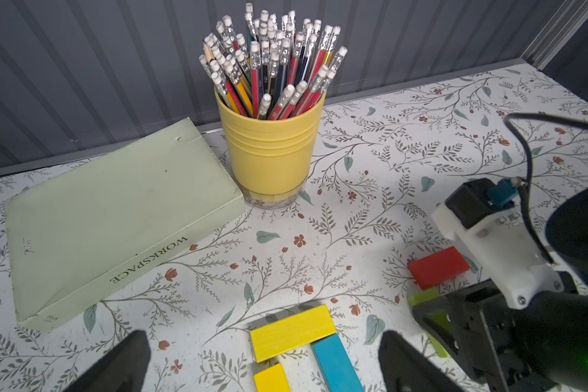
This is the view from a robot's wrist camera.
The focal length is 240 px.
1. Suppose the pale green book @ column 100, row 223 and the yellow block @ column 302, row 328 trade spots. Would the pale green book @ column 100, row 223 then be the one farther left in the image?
no
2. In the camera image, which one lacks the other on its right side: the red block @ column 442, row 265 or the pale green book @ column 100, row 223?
the red block
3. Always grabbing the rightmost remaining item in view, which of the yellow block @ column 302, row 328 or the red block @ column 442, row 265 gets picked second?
the yellow block
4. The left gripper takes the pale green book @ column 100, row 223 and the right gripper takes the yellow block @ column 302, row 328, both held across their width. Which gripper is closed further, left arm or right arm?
right arm
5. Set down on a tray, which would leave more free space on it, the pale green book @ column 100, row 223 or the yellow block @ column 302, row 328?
the yellow block
